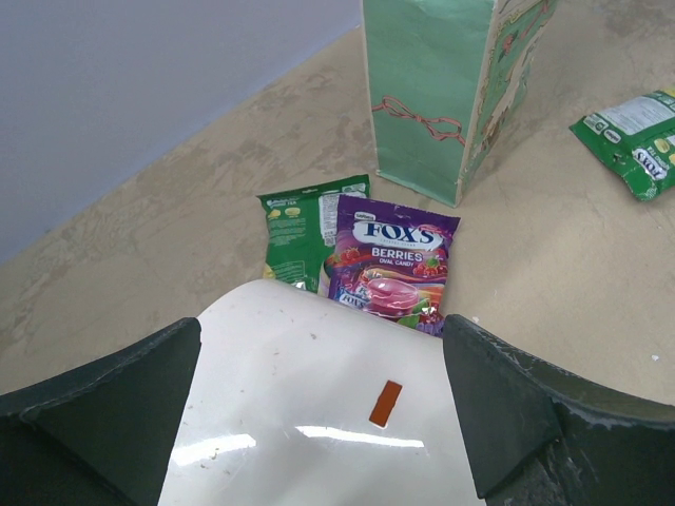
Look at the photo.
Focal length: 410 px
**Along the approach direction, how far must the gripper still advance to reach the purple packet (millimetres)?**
211 mm

